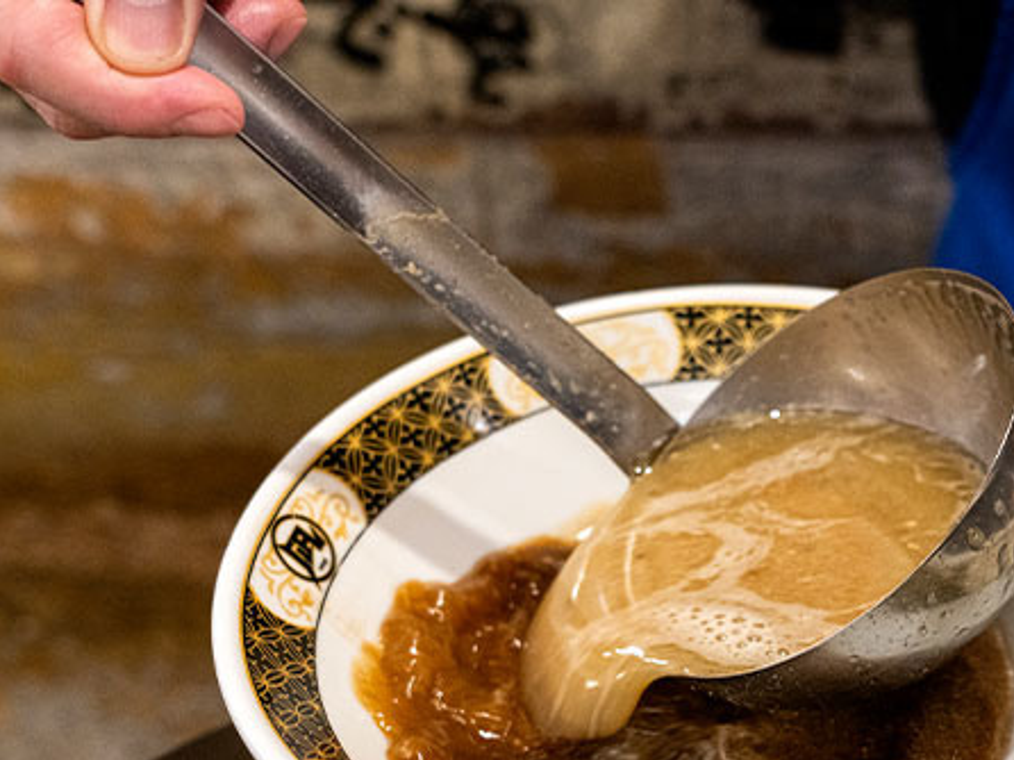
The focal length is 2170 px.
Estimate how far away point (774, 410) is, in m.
0.509
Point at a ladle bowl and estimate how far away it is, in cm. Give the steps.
Location: (949, 397)
Opposite edges: (890, 688), (931, 269)
Size in the image = √((931 − 890)² + (688 − 269)²) = 421 px
True size ≈ 9.4 cm
Distance from the camera = focal length × true size / size in the image = 2170 × 9.4 / 421 = 48.5 cm
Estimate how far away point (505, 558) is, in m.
0.496
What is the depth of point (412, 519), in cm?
48.8
